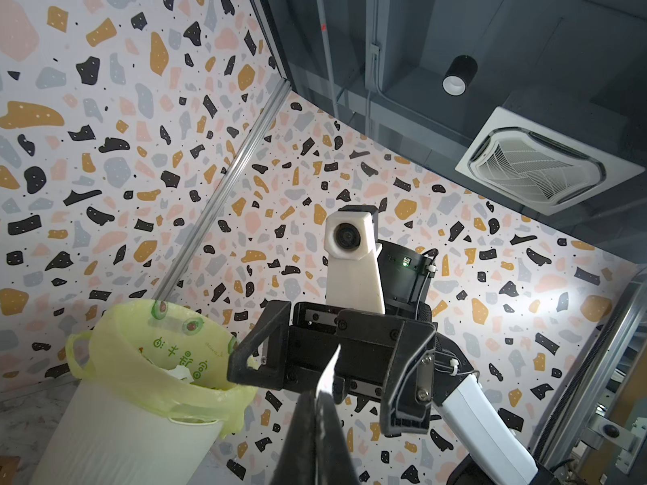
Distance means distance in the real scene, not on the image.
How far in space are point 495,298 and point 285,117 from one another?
0.761 m

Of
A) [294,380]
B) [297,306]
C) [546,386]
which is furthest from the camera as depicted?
[546,386]

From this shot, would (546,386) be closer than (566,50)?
Yes

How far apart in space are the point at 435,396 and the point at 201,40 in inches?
28.08

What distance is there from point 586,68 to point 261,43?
86.93 inches

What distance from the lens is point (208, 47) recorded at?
0.588 m

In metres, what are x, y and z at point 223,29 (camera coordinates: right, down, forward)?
(-0.216, -0.430, 0.599)

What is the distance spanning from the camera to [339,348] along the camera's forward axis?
0.191 metres

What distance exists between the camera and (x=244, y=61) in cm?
68.7

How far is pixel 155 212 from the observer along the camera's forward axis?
656 mm

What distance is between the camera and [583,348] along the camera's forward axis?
0.636m

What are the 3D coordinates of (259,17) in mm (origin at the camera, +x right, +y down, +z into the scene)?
(-156, -507, 670)

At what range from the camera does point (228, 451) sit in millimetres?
703

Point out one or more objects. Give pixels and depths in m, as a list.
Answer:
- lined bin (124,420): 0.354 m

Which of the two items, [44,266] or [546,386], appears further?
[546,386]

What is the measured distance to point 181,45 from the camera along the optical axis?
53.7 centimetres

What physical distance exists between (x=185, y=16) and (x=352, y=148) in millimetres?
480

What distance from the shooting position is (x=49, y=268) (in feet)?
1.649
